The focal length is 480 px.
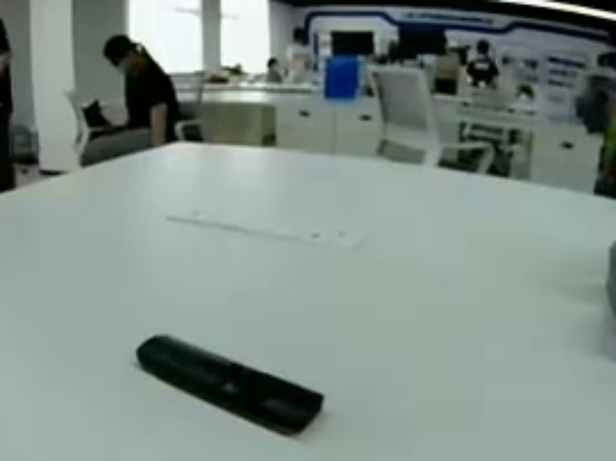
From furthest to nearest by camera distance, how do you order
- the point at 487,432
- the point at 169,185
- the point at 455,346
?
1. the point at 169,185
2. the point at 455,346
3. the point at 487,432

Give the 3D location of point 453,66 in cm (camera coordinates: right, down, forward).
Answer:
(150.4, -167.7, 456.6)

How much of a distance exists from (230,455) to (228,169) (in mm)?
816

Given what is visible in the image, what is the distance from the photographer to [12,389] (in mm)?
303

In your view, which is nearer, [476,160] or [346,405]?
[346,405]

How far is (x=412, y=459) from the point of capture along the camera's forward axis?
0.878 ft

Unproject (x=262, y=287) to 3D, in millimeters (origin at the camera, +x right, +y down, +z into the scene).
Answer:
(-47, 59, 493)

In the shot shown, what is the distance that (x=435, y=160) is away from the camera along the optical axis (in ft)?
6.703

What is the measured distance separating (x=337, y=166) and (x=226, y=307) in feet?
2.202

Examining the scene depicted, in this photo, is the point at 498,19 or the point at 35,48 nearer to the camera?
the point at 35,48

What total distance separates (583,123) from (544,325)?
2.621 m

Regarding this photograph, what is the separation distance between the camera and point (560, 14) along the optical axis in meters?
4.632

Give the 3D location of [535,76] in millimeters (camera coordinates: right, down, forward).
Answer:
(2509, -1706, 4664)

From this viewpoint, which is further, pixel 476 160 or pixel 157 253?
pixel 476 160

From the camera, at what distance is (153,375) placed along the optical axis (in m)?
0.340

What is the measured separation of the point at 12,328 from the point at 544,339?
49.9 centimetres

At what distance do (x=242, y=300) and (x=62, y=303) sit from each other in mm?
185

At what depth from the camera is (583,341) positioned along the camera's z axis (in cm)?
39.4

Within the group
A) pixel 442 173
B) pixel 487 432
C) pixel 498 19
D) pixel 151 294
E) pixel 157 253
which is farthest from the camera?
pixel 498 19

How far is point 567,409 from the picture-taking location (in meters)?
0.305

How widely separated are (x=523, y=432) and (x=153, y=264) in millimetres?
428

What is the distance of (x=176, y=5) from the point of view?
4.808 m

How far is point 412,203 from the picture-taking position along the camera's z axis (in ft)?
2.674
